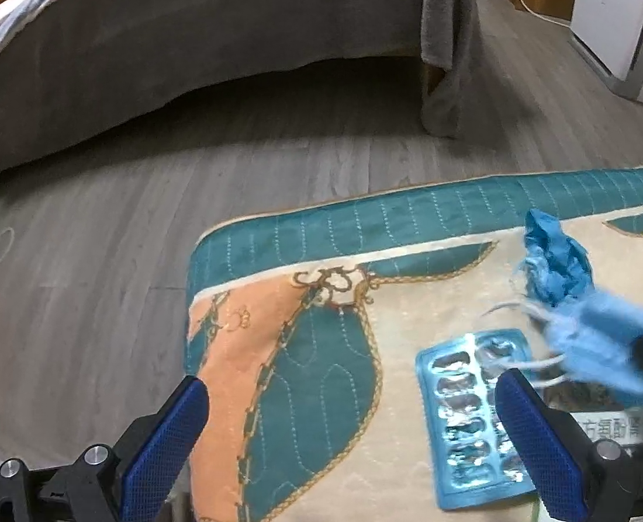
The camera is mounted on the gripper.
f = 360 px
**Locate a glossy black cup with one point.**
I don't see the glossy black cup anywhere in the frame.

**Point to the mask, then give the depth in mm.**
<599, 341>, 143 millimetres

